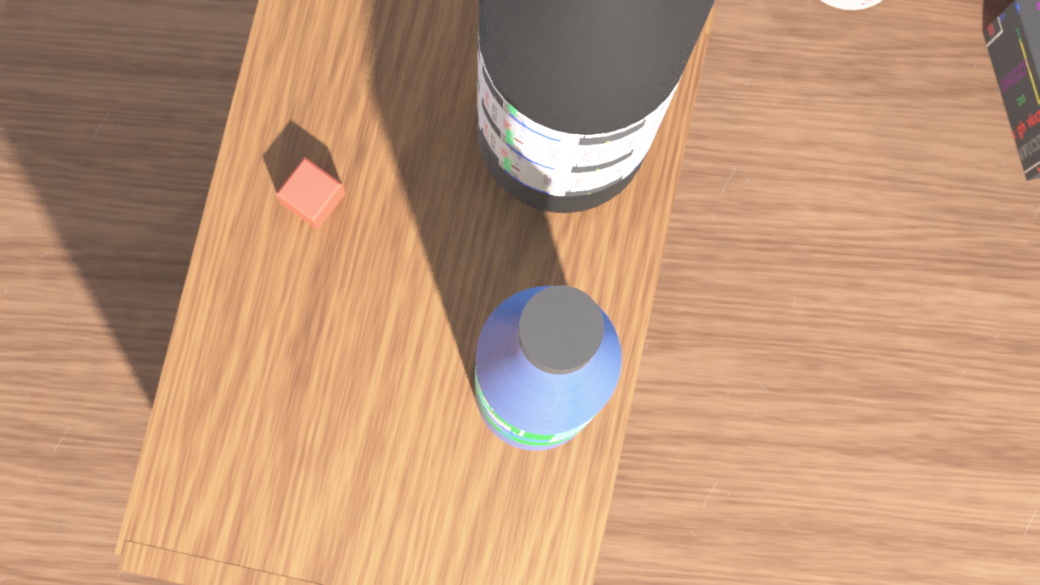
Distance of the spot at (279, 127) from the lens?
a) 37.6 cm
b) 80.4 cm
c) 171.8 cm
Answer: b
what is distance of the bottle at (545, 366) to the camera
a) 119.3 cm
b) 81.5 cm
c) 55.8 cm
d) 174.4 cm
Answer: c
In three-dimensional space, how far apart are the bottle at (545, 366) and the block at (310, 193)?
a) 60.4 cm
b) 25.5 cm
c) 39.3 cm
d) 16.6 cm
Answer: b
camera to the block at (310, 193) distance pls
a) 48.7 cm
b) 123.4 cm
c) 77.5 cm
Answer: c
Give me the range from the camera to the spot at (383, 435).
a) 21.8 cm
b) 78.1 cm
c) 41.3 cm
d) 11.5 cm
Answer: b
